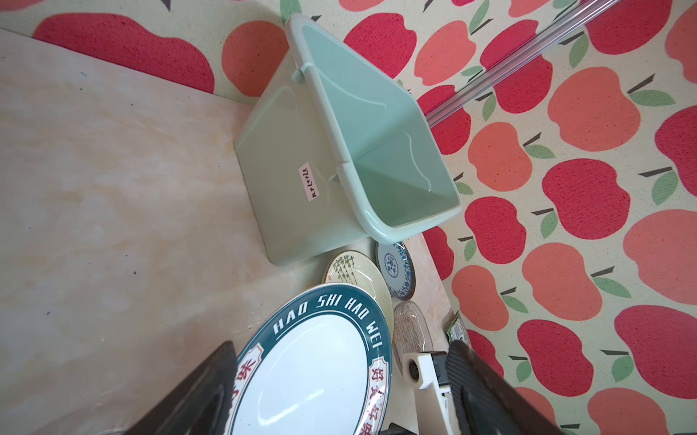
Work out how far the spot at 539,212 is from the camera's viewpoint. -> I'd estimate 25.4 inches.
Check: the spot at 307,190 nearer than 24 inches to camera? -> Yes
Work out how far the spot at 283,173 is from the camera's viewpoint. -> The camera is 11.7 inches from the spot at 283,173.
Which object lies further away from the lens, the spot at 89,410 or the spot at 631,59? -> The spot at 631,59, it's more distant.
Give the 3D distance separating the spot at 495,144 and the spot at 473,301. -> Estimated: 17.6 inches.
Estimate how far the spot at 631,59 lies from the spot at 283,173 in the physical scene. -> It comes to 31.1 inches.
